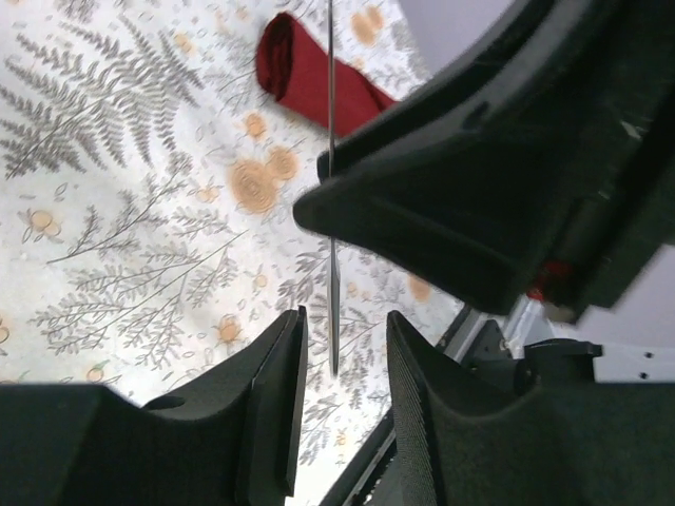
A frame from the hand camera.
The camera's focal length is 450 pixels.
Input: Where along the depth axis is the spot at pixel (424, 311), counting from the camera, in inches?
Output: 19.3 inches.
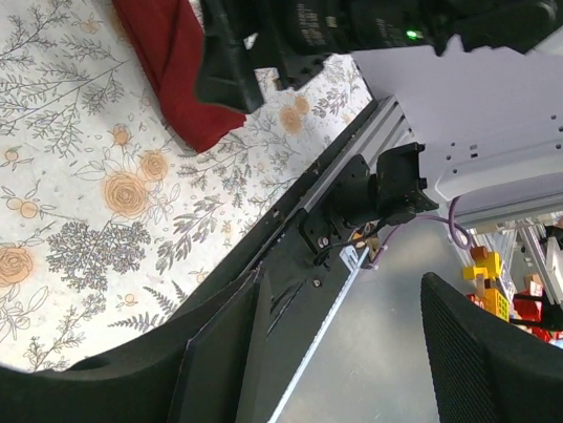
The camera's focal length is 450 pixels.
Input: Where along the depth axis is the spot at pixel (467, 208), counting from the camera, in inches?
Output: 35.2 inches.
